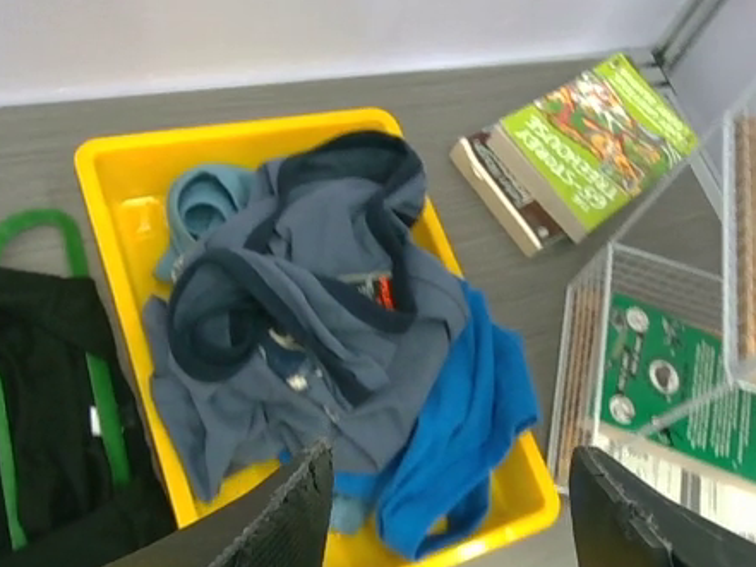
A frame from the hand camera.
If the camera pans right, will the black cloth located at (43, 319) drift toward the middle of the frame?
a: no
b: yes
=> a
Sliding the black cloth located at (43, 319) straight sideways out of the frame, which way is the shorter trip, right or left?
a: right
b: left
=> b
